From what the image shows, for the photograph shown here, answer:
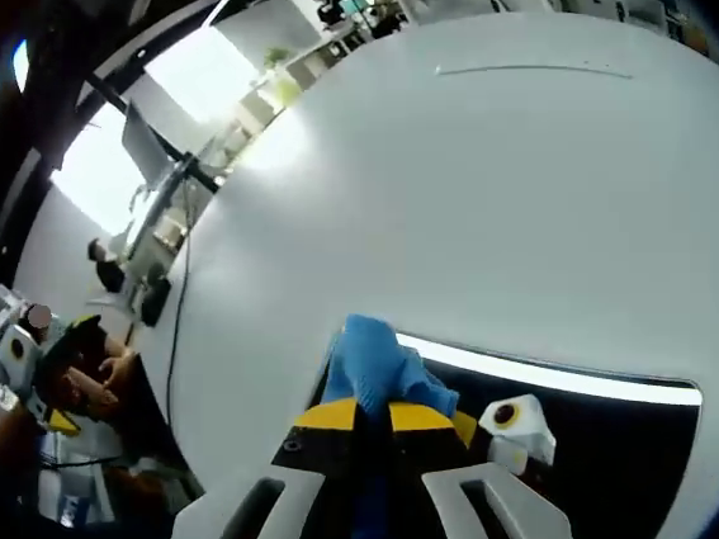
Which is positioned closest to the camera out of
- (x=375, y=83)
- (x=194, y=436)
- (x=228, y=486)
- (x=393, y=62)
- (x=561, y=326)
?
(x=561, y=326)

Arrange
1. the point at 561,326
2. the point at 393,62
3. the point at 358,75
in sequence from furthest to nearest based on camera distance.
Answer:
the point at 358,75, the point at 393,62, the point at 561,326

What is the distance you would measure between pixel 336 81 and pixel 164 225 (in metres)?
3.428

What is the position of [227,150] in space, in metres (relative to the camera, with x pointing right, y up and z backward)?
(-2.276, 2.084, -3.911)

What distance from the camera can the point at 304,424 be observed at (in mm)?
83

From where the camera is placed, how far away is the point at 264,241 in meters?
0.285

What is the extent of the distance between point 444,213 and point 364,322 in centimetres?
10.1

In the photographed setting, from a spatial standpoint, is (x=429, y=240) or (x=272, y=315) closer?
(x=429, y=240)

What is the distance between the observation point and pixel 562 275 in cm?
11.5

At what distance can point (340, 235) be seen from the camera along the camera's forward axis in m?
0.221

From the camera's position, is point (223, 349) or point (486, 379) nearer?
point (486, 379)

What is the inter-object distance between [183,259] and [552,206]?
55.9 centimetres

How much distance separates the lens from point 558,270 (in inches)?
4.65

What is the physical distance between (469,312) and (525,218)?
0.072 meters

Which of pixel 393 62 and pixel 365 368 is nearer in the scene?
pixel 365 368

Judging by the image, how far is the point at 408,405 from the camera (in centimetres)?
9.5

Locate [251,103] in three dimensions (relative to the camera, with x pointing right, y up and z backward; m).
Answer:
(-1.768, 2.756, -3.541)

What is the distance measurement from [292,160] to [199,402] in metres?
0.343

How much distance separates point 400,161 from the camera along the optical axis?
23.4cm

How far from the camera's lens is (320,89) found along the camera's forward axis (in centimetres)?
57.6

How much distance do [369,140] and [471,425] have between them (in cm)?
29.0

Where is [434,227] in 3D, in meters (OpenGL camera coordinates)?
(0.051, 0.029, -0.176)

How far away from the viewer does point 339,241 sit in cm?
21.9
